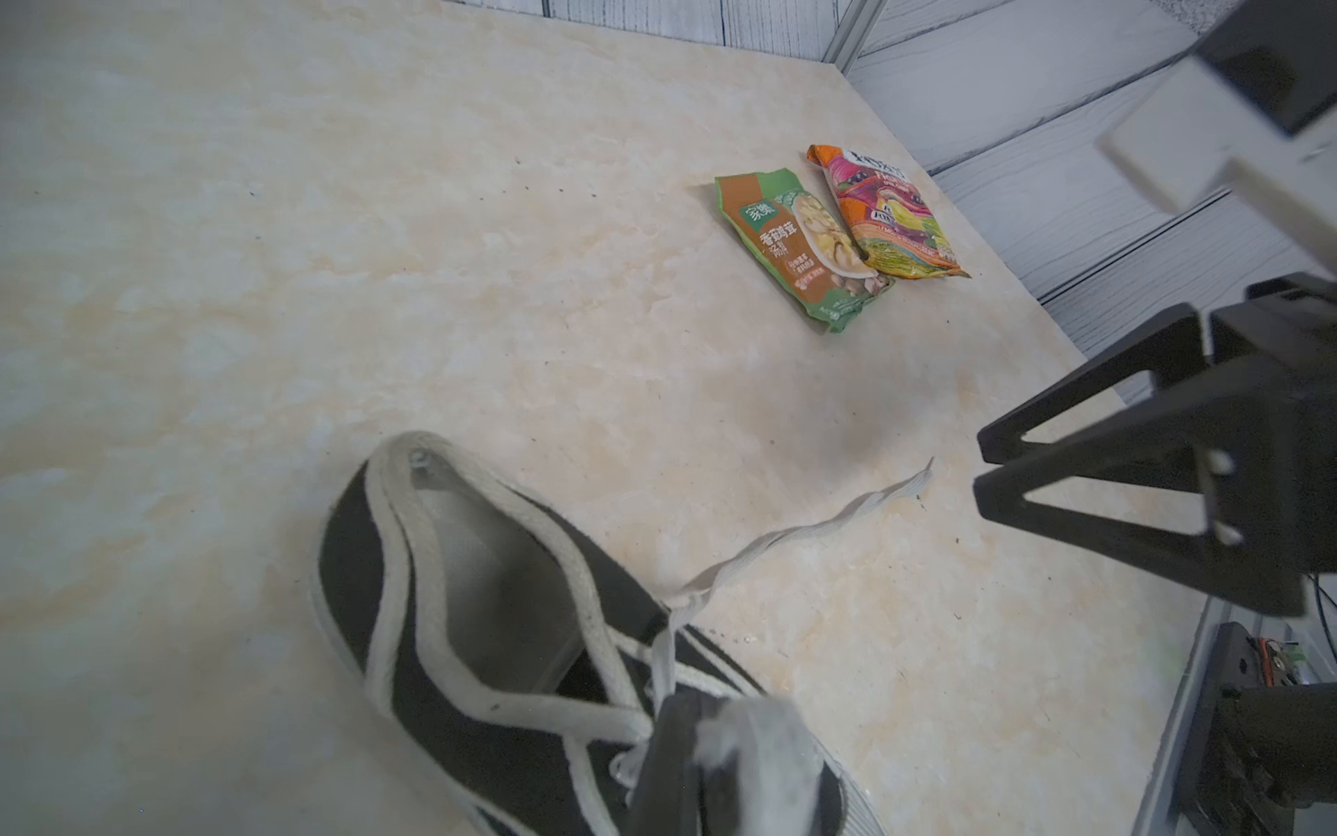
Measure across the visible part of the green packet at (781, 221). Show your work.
True size ≈ 14.2 cm
Edge pixels: (739, 174), (860, 309)
Apparent size = √((860 - 739)² + (309 - 174)²) = 181 px
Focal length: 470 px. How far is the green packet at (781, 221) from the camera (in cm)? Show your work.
Depth = focal length × true size / apparent size = 470 × 14.2 / 181 = 36.9 cm
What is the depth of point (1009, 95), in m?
0.554
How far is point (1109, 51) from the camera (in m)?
0.490
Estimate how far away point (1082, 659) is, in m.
0.308
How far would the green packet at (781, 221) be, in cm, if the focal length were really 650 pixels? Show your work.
Depth = focal length × true size / apparent size = 650 × 14.2 / 181 = 51.0 cm
